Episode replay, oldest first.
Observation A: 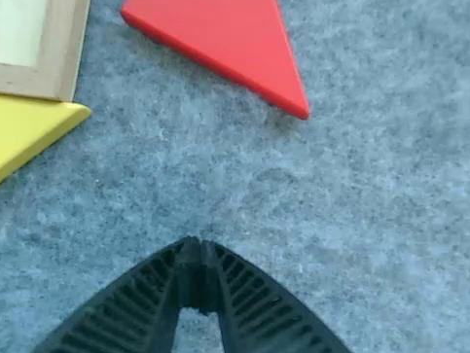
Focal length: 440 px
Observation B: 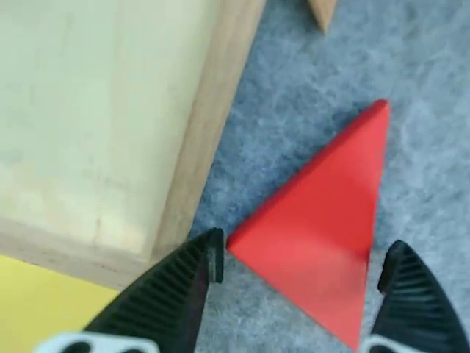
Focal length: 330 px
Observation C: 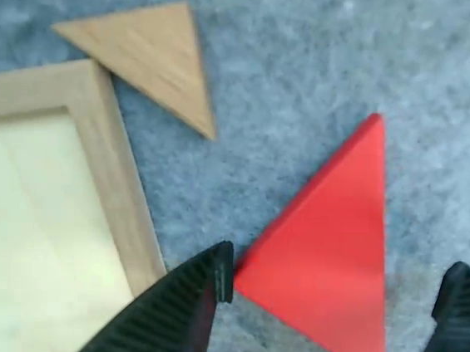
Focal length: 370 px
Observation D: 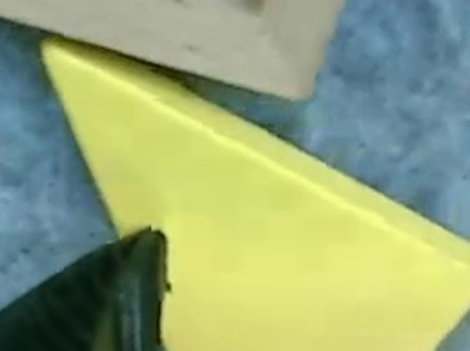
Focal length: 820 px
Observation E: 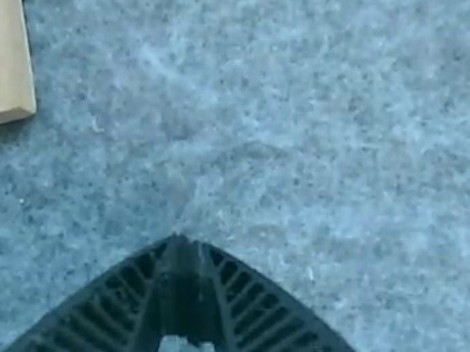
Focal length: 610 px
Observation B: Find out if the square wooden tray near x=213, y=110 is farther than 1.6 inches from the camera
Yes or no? yes
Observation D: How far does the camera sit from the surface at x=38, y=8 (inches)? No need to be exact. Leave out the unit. 4
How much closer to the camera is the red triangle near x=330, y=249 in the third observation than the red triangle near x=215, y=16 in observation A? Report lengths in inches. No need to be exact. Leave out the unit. 1
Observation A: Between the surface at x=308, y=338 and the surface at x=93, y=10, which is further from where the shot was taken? surface at x=93, y=10
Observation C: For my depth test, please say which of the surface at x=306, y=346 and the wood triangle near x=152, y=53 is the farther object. surface at x=306, y=346
